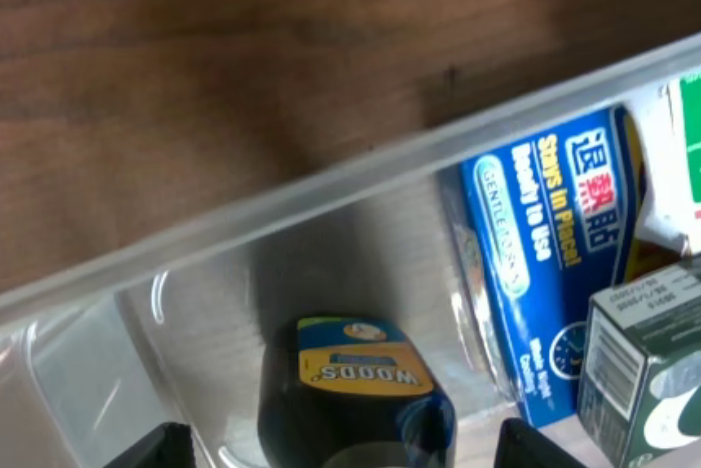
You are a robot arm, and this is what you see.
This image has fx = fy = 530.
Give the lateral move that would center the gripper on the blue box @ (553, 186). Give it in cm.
right 6.7
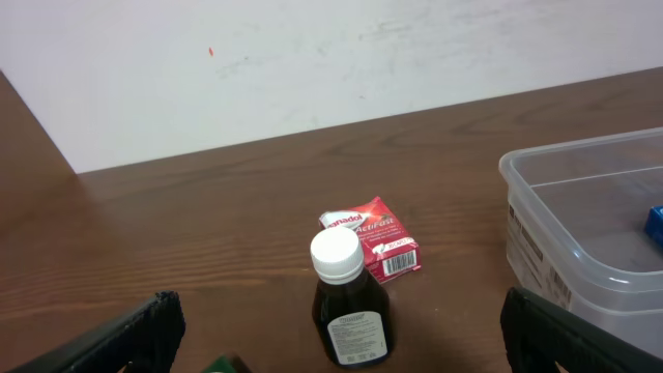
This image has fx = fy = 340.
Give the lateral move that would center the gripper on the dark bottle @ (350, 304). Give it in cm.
right 1.1
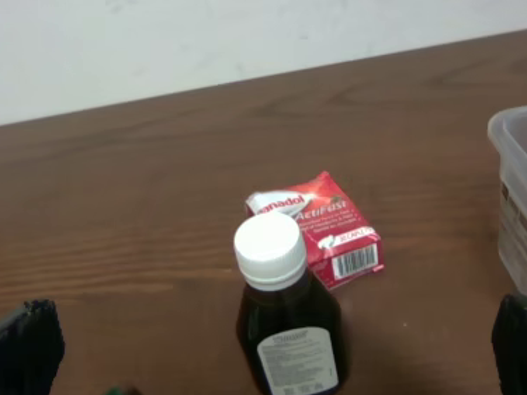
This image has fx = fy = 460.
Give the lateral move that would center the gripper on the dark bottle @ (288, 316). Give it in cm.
right 1.1
